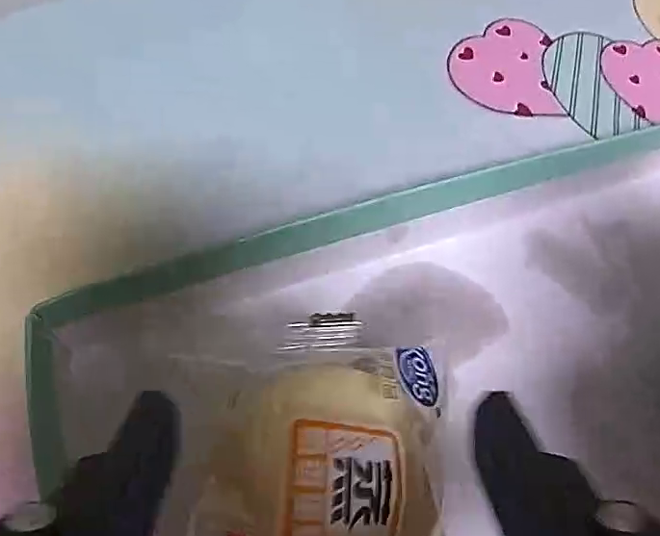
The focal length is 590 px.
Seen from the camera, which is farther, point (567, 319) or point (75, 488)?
point (567, 319)

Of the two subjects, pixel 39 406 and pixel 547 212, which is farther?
pixel 547 212

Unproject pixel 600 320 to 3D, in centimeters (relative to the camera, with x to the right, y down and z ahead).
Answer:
(9.5, 1.9, 19.3)

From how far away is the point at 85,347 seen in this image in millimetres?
172

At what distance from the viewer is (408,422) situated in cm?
12.8

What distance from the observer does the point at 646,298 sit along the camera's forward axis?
19.8cm

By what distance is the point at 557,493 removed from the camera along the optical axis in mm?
83

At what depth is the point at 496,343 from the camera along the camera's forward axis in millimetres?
187

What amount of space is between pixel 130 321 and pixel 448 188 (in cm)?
10.8

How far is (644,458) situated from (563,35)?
20.6cm

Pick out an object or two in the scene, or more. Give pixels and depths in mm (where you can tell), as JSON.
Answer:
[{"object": "cartoon tabletop", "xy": [177, 90], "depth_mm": 232}, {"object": "clear-wrapped yellow bun", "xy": [337, 489]}, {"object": "green-rimmed tray", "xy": [372, 216], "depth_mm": 182}]

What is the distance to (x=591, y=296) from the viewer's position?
0.197m

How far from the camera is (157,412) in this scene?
103 mm

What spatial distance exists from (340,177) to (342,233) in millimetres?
42

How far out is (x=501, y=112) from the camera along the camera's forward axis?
0.239 meters

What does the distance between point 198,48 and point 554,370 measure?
19.5 centimetres

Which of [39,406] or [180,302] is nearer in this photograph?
[39,406]

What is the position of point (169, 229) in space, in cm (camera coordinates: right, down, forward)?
(-5.6, -1.3, 20.0)
